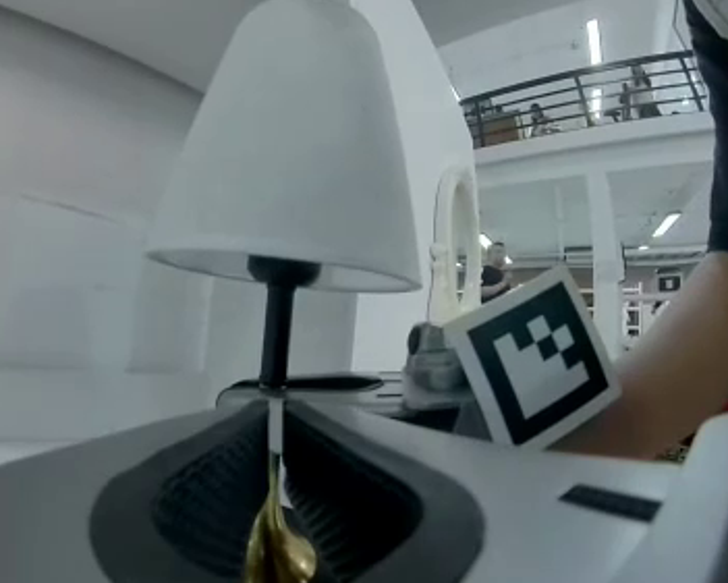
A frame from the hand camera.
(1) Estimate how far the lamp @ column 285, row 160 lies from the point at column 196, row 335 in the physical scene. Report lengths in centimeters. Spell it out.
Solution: Thirty-seven centimetres.
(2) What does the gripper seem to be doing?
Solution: It seems to be reaching toward or handling a table lamp, with a gold-coloured metal object between its fingers.
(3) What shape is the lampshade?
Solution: It is a tapered cone with a cut-off top, wider at the bottom.
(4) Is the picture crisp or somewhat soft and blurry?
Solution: Somewhat soft and blurry
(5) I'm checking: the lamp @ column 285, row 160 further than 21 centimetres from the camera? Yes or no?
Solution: No.
